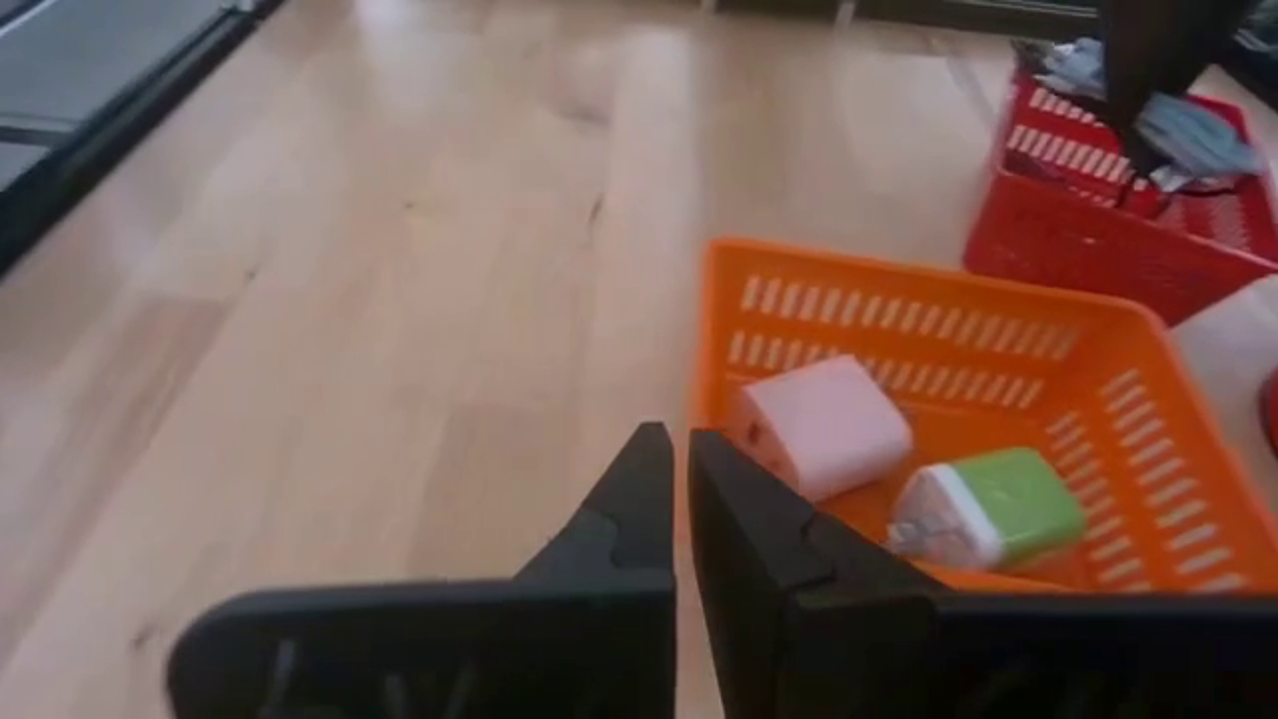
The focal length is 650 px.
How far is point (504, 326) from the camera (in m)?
0.26
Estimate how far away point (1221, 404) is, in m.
0.27
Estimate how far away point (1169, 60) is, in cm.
26.7
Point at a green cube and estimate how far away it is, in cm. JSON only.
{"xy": [993, 508], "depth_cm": 18.6}
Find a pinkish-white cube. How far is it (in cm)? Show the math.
Location: (823, 424)
Opposite edges: (797, 369), (839, 494)
Span in pixels = √((839 - 797)² + (494 - 369)²) = 132 px
Actual span ≈ 4.3 cm
Distance from the camera = focal length · actual span / span in pixels = 650 · 4.3 / 132 = 21.2 cm
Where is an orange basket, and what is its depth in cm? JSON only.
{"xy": [1119, 418], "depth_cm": 21.4}
